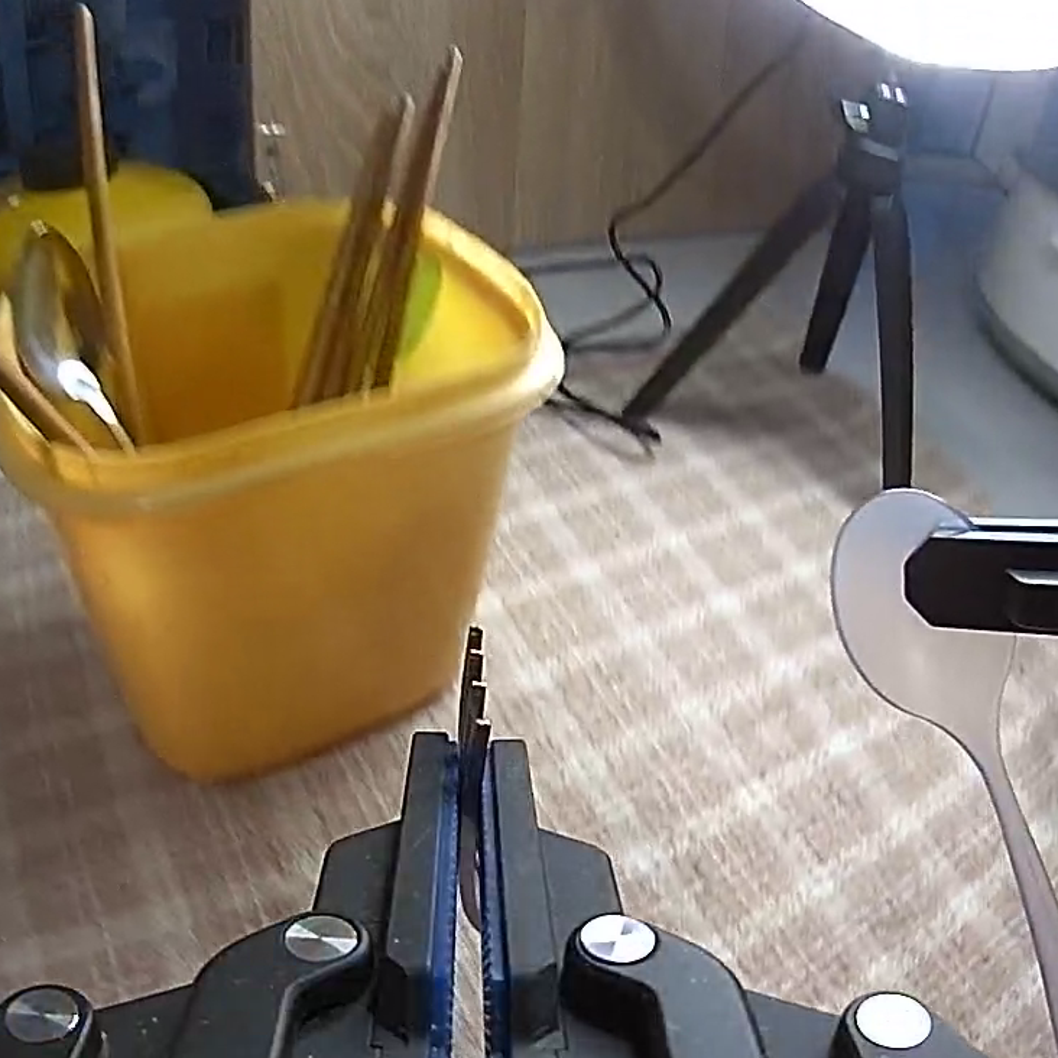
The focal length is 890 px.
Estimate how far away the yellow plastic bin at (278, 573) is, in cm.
22.2
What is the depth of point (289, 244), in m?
0.27
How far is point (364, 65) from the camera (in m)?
0.46
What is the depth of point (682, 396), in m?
0.47
